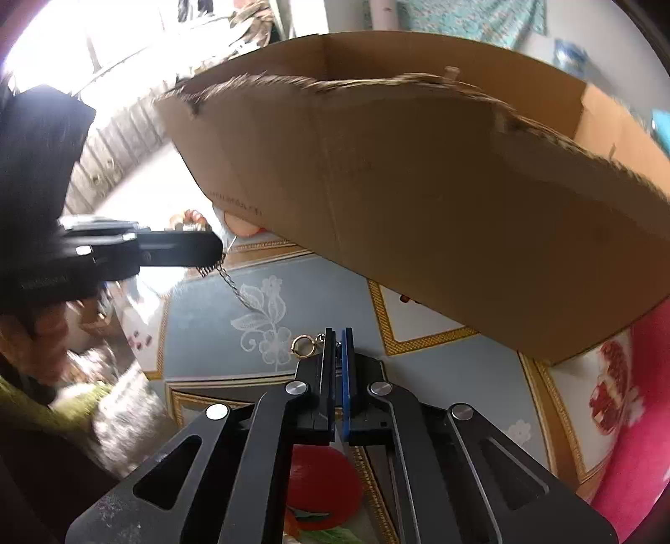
* **the spot at <190, 294> or the spot at <292, 71> farther away:** spot at <292, 71>
* **the spot at <470, 179> range from camera (centimetres):** 6.5
* **camera-nearest of the spot at <397, 175> and the spot at <204, 252>:** spot at <397, 175>
* **the spot at <204, 252> → the spot at <397, 175> length (centimetres):** 10.7
* **deeper of the spot at <378, 455> and the spot at <231, 194>:** spot at <231, 194>
* **distance between the spot at <190, 294> and the spot at <378, 455> (centimetres):** 15.6
